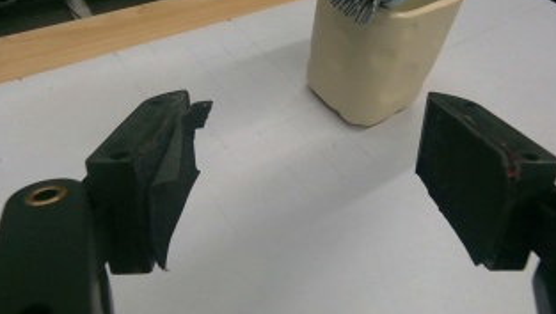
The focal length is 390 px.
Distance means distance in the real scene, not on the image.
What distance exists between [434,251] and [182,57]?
0.269 meters

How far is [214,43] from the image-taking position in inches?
14.84

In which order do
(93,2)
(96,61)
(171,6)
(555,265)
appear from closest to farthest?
(555,265) → (96,61) → (171,6) → (93,2)

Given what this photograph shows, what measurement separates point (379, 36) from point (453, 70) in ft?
0.575

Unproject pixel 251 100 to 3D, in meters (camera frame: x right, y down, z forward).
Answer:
(-0.023, -0.049, 0.331)

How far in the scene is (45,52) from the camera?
1.245 feet

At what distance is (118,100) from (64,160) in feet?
0.221

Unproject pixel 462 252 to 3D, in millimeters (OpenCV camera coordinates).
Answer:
(124, 64, 256)

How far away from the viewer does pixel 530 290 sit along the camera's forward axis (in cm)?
24.3

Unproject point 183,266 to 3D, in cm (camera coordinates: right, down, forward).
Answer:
(-5.6, 6.6, 23.5)

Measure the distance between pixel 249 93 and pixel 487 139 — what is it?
269 mm

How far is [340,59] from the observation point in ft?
0.927

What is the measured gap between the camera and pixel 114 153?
0.077 meters

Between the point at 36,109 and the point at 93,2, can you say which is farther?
the point at 93,2

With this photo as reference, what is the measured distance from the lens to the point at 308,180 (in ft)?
0.928

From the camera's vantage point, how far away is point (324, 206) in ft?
0.884

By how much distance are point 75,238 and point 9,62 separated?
1.277ft

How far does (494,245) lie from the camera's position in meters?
0.080

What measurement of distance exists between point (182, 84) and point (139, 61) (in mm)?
51

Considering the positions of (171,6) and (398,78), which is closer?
(398,78)

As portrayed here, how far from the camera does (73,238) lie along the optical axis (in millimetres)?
63

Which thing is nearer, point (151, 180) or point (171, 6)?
point (151, 180)

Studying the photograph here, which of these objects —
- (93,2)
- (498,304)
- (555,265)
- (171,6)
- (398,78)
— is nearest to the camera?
(555,265)
